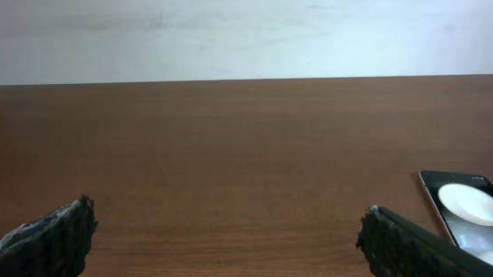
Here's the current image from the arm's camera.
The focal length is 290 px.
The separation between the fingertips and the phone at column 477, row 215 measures 12.6 in.
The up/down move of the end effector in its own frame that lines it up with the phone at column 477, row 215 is 5.7 in down.
